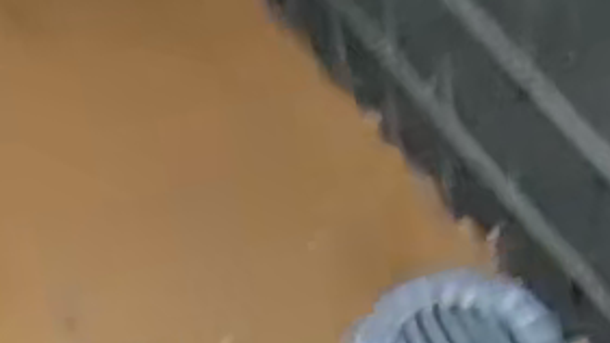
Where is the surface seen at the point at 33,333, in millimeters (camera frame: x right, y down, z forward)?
(-141, 84, 696)

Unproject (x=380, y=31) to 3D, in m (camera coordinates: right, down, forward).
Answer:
(0.037, -0.068, 0.652)

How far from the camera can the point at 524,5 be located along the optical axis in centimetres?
50.5

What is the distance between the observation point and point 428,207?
71.3 centimetres

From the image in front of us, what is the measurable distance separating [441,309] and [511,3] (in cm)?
13.3

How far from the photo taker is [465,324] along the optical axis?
21.80 inches

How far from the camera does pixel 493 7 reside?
52.3cm

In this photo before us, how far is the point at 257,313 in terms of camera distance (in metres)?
0.678

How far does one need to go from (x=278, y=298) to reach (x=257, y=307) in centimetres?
1.2

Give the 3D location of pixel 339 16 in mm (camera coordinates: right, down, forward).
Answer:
(18, -80, 696)

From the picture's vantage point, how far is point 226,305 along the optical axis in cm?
68.6

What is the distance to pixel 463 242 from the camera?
70.8cm

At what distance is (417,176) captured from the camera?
0.718m

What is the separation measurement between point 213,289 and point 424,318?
16.6 centimetres

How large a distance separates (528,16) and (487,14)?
27 mm

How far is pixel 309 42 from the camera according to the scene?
755 millimetres

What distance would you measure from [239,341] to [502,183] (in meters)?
0.160
